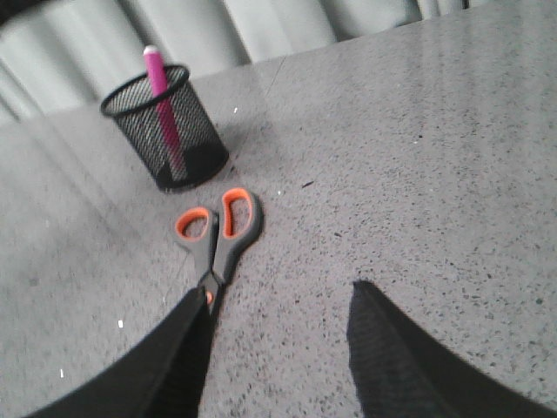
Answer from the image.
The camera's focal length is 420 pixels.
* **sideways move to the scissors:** 5 centimeters to the left
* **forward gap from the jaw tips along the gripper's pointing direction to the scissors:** 20 centimeters
